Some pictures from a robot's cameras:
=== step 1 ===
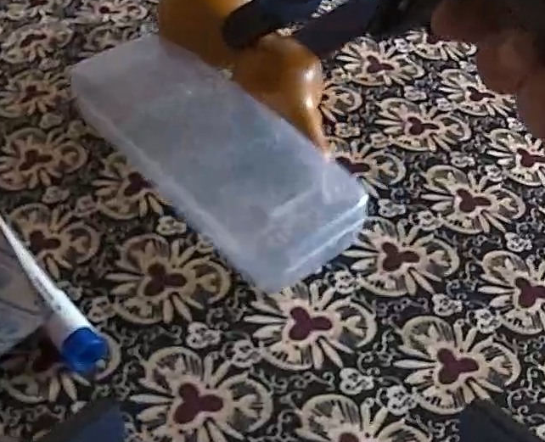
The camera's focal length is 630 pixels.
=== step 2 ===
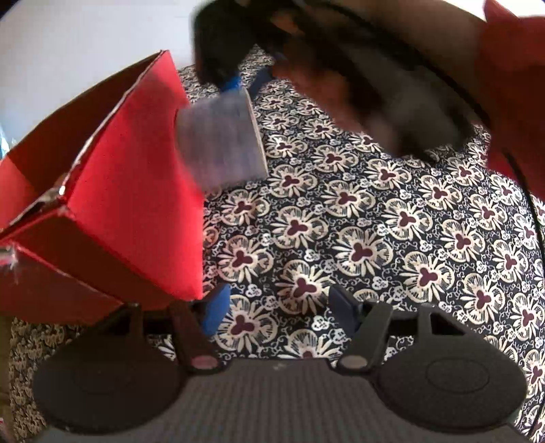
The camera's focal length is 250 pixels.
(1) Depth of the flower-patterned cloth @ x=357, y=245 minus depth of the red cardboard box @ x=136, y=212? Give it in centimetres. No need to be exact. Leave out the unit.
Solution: 7
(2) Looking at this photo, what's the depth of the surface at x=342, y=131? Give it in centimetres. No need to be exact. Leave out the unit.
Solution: 25
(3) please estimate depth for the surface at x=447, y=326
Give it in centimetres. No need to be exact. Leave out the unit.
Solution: 7
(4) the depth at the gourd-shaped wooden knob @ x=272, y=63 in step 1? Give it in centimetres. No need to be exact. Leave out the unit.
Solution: 25
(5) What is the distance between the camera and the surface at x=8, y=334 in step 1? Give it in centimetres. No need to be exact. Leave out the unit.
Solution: 17
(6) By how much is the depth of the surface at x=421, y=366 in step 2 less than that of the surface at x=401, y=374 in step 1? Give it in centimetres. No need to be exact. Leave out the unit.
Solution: 15
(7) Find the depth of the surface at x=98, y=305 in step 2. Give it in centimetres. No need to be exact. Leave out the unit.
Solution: 13
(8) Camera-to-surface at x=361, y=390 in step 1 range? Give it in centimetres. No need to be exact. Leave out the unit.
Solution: 20
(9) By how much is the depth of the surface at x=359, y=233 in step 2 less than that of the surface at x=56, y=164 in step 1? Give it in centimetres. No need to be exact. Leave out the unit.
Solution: 8
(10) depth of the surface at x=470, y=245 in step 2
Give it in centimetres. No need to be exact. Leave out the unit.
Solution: 16
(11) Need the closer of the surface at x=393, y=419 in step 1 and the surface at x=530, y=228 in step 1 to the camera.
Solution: surface at x=393, y=419 in step 1
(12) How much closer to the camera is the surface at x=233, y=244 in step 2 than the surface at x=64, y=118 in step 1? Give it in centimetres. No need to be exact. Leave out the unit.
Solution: 9
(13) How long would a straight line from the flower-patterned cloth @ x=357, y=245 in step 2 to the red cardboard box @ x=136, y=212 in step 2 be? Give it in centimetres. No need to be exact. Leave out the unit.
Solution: 15
